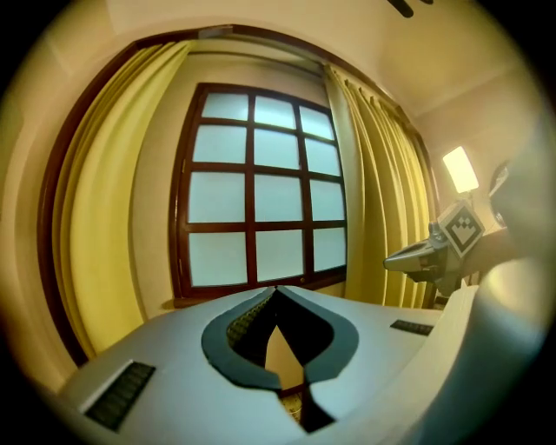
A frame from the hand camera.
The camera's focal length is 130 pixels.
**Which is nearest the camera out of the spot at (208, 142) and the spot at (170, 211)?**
The spot at (170, 211).

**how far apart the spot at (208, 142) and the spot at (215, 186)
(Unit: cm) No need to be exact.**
22 centimeters.

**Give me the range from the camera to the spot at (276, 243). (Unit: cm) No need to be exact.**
57 centimeters.

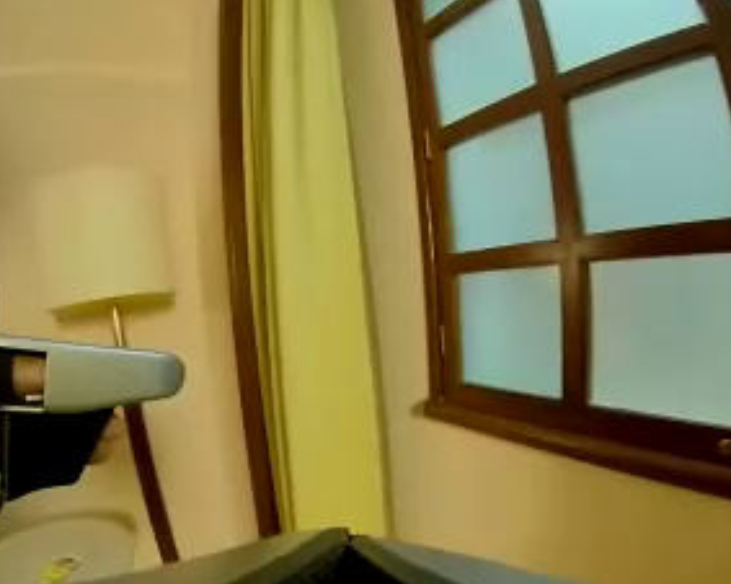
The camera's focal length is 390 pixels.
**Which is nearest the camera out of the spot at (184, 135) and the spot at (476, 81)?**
The spot at (476, 81).

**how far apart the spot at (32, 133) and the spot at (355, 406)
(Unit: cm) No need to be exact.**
146 centimeters.

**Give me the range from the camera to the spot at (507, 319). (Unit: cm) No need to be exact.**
68 centimeters.

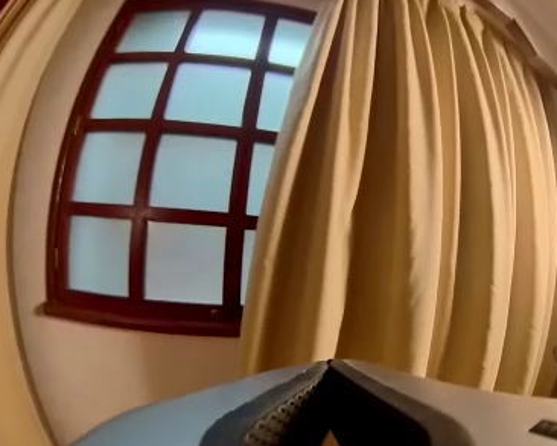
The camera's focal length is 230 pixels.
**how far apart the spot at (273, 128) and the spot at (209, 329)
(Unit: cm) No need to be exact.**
61 centimeters.

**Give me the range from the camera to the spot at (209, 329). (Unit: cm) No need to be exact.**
60 centimeters.

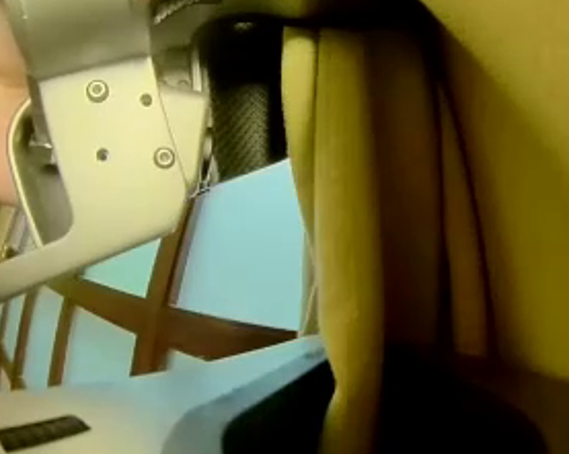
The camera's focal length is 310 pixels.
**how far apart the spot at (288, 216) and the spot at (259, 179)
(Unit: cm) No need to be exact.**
6 centimeters.

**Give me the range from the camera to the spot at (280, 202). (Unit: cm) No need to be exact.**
29 centimeters.

